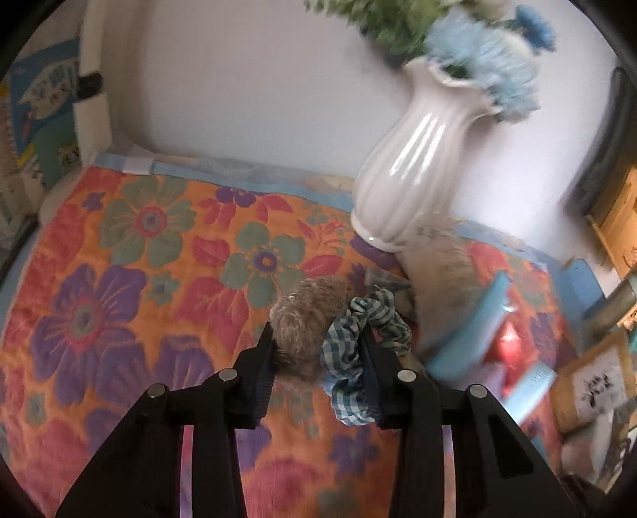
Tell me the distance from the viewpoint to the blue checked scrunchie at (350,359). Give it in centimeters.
approximately 10.0 cm
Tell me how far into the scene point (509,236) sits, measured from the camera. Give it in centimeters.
approximately 37.0 cm
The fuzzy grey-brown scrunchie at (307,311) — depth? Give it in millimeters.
approximately 103 mm
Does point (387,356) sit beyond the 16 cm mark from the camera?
nope
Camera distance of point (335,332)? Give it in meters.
approximately 0.102 m
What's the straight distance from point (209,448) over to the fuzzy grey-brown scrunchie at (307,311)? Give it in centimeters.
approximately 6.8 cm
